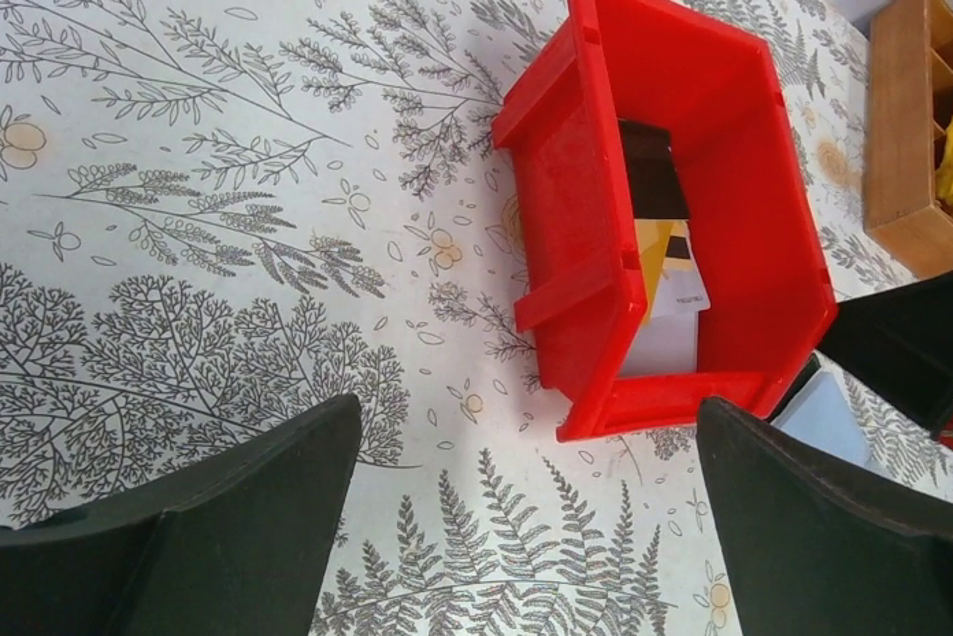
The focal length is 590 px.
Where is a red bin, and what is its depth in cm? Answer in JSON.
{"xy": [642, 62], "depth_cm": 27.2}
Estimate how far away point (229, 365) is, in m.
0.20
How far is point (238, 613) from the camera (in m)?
0.09
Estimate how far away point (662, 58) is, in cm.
27.2
